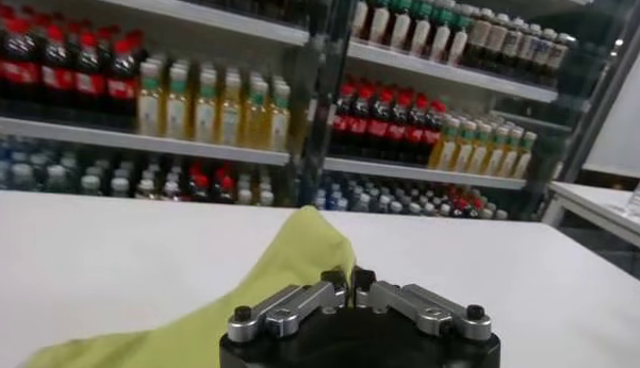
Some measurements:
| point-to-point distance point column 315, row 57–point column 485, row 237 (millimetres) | 625 |
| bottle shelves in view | Yep. |
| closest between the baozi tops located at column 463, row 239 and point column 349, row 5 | No baozi tops visible. |
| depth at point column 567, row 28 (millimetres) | 1336 |
